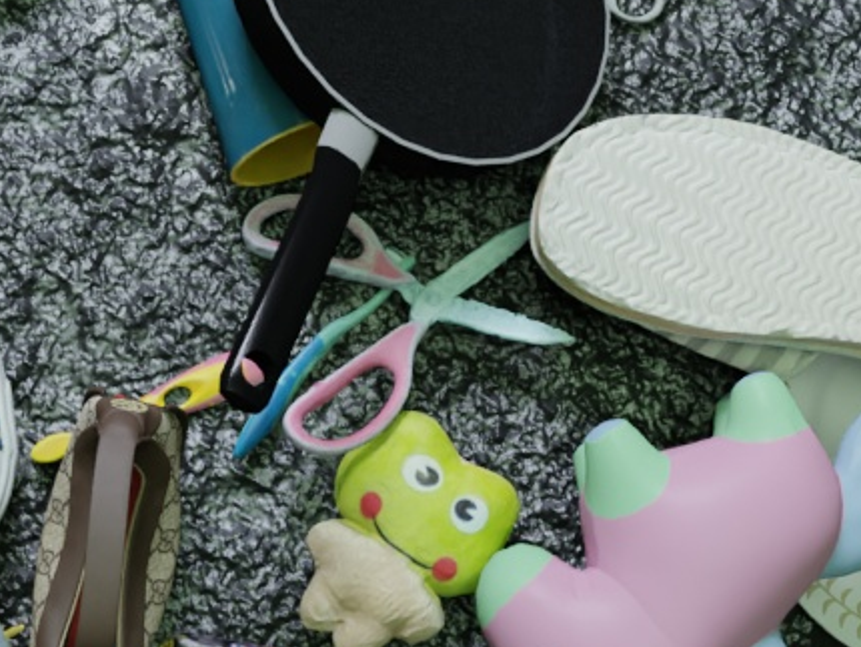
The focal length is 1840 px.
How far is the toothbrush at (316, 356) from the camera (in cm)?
90.0
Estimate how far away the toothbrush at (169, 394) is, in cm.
89.2
